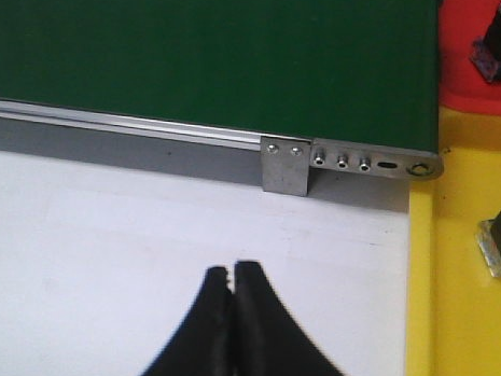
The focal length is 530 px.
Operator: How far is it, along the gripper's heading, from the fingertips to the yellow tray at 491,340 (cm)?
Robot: I'd say 17.1 centimeters.
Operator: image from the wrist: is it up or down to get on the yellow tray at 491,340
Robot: Head down to aim at the yellow tray at 491,340.
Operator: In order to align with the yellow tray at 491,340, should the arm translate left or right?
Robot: Right, judging by the image.
